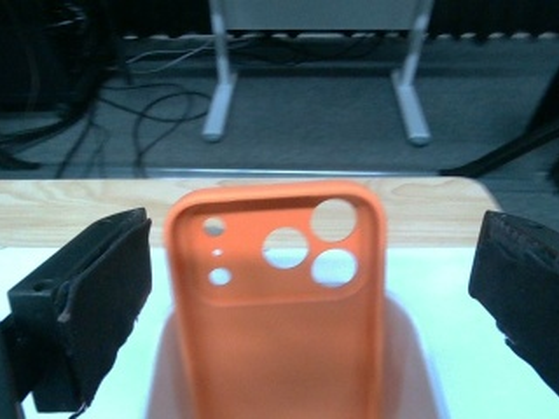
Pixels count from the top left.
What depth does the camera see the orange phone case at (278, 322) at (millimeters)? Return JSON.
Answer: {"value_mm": 149}
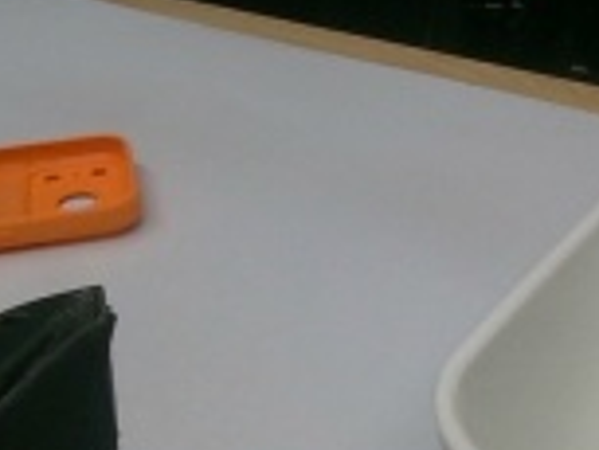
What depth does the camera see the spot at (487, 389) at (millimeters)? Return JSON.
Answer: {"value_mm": 127}
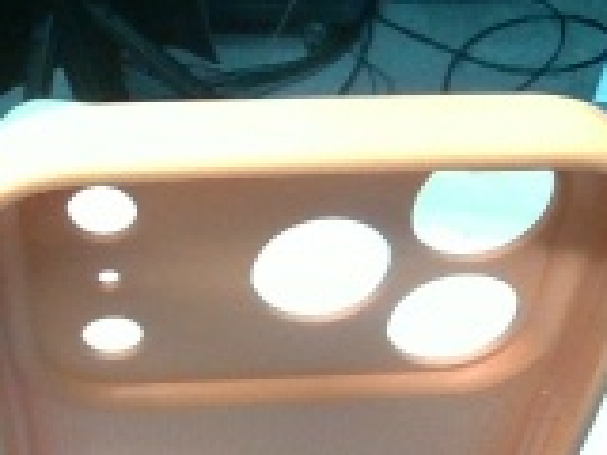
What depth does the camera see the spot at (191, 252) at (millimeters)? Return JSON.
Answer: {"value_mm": 88}
